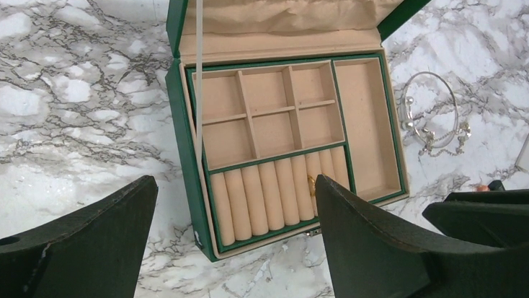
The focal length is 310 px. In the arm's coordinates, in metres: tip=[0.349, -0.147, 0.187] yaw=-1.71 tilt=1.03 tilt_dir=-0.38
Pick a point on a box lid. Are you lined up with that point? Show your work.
Box lid: at (284, 1)
Spot straight below the gripper: (176, 181)
Offset right in the image ≈ 0.062 m
Offset up in the image ≈ 0.139 m
Image right, in the arm's axes = (cos(yaw), sin(yaw)) = (cos(-1.71), sin(-1.71)) = (-0.139, -0.990)
Image up, in the arm's axes = (-sin(yaw), cos(yaw)) = (0.990, -0.139)
Move = offset right * image right + offset up * image up = 0.062 * (-0.139, -0.990) + 0.139 * (0.990, -0.139) = (0.129, -0.081) m
Goal = tip + move = (0.349, -0.147) + (0.129, -0.081) = (0.478, -0.228) m
Length of the move = sqrt(0.129^2 + (-0.081)^2) = 0.152 m
Lined up (within 0.02 m)? 0.152 >= 0.02, so no
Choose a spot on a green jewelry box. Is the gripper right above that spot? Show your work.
Green jewelry box: at (301, 117)
Spot straight below the gripper: (176, 181)
Offset right in the image ≈ 0.117 m
Offset up in the image ≈ 0.062 m
Image right, in the arm's axes = (cos(yaw), sin(yaw)) = (cos(-1.71), sin(-1.71)) = (-0.139, -0.990)
Image up, in the arm's axes = (-sin(yaw), cos(yaw)) = (0.990, -0.139)
Move = offset right * image right + offset up * image up = 0.117 * (-0.139, -0.990) + 0.062 * (0.990, -0.139) = (0.045, -0.124) m
Goal = tip + move = (0.349, -0.147) + (0.045, -0.124) = (0.394, -0.271) m
Length of the move = sqrt(0.045^2 + (-0.124)^2) = 0.132 m
Lined up (within 0.02 m)? 0.132 >= 0.02, so no
